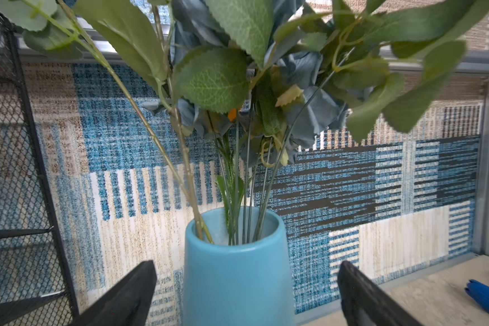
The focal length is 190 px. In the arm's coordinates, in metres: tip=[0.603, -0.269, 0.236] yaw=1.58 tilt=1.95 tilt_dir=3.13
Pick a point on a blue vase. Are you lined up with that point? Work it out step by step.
Blue vase: pixel (239, 297)
Where the gripper would land if lowered vertically: (242, 272)
Gap right in the picture ~ -0.003 m
Gap up in the picture ~ 0.011 m (measured in the arm's xy plane; from this camera angle, the point appears below the landing spot)
Picture right, in the arm's axes = (cos(yaw), sin(yaw)) = (cos(1.58), sin(1.58)) = (-0.009, 1.000)
Picture up, in the arm's axes = (-sin(yaw), cos(yaw)) = (-1.000, -0.009)
Move = gap right * picture right + gap up * picture up = -0.003 * (-0.009, 1.000) + 0.011 * (-1.000, -0.009) = (-0.011, -0.003) m
Goal = tip + move = (0.603, -0.269) + (-0.011, -0.003) = (0.592, -0.272) m
Distance to move = sqrt((-0.011)**2 + (-0.003)**2) = 0.011 m
Lined up (within 0.02 m)? 0.011 < 0.02, so yes
